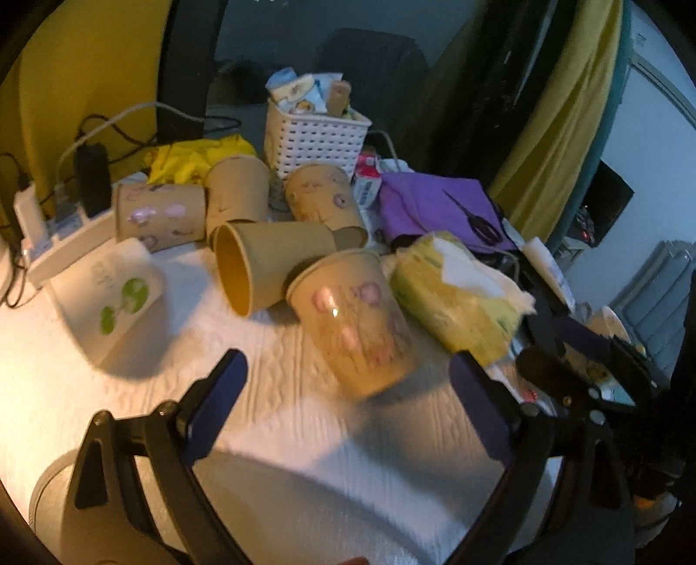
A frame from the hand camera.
how wide would u say the brown paper cup seen at (344, 303) is
Give it in mm.
Something like 58 mm.
Which one is closer to the lens, the white basket seen at (296, 140) or the brown paper cup seen at (344, 303), in this image?
That's the brown paper cup.
What's the biggest dimension of the brown paper cup seen at (344, 303)? Give it in mm.
It comes to about 85 mm.
